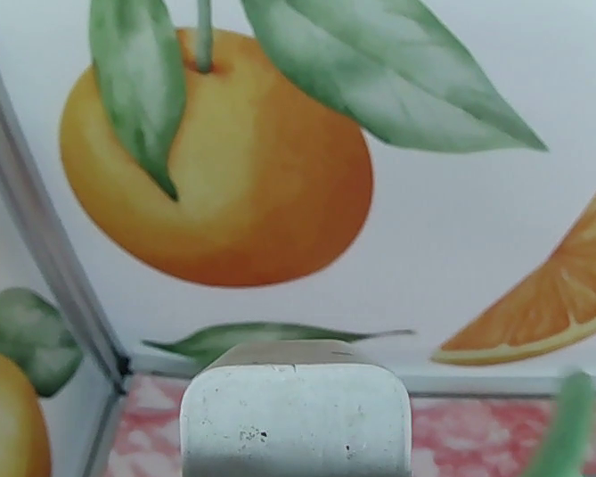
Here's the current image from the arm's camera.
[request] Need depth of the point at (x=104, y=241) from the camera.
[reply] Close to 0.583 m.
[request] Tell me which of the point at (x=225, y=154) and the point at (x=546, y=113) is more distant from the lens.
[reply] Looks like the point at (x=225, y=154).
[request] Please tell me the depth of the point at (x=257, y=406) as seen from the camera.
[reply] It's roughly 0.075 m from the lens.
[request] distance from camera to the point at (x=13, y=398)?
[reply] Looks like 0.536 m.
[request] So how far away from us is the point at (x=372, y=212) in this picture?
[reply] Around 0.507 m.
[request] Report the depth value at the point at (x=40, y=346).
[reply] Estimated at 0.588 m.
